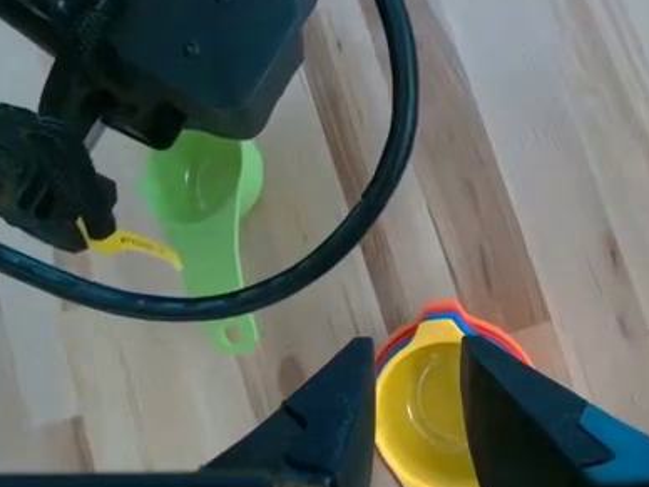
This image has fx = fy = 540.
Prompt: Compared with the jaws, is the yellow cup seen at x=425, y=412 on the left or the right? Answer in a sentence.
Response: From the hand's current position, the yellow cup seen at x=425, y=412 is to the right.

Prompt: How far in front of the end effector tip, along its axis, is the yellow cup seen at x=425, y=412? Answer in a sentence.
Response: The along-axis distance from the fingertips to the yellow cup seen at x=425, y=412 works out to 12.2 cm.

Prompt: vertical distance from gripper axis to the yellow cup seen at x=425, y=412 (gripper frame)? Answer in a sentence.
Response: The gripper's vertical error to the yellow cup seen at x=425, y=412, expressed in its own frame, is 10.1 cm down.

